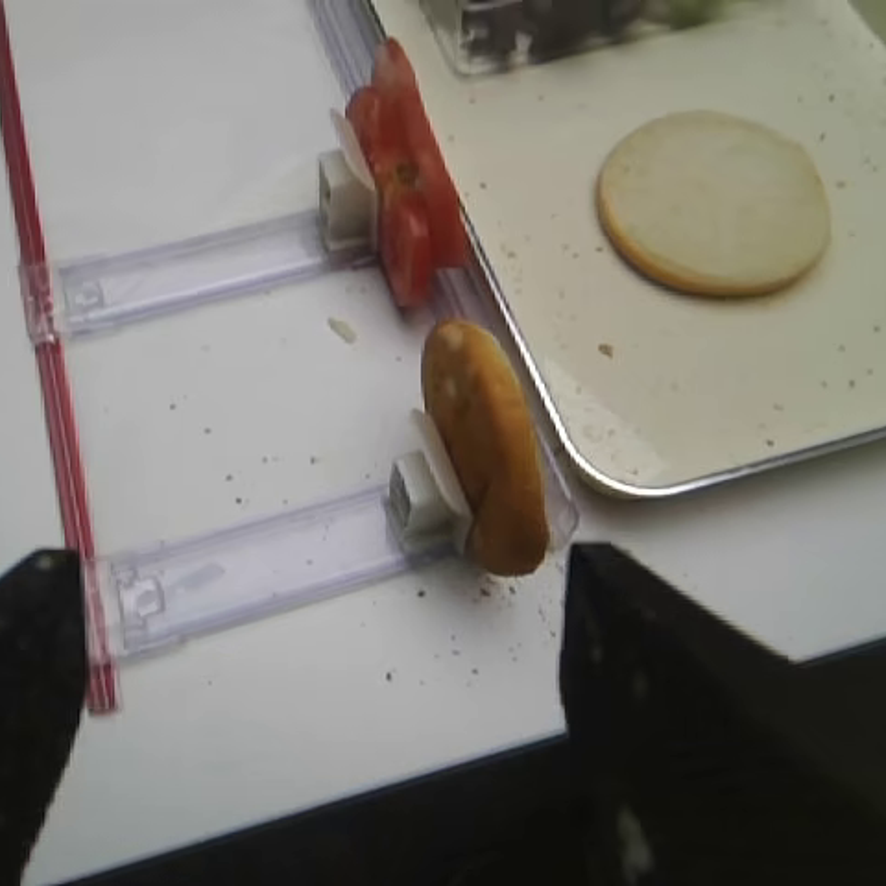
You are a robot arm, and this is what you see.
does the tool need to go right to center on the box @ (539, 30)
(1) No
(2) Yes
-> (2) Yes
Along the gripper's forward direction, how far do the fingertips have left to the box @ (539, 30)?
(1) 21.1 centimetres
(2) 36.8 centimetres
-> (2) 36.8 centimetres
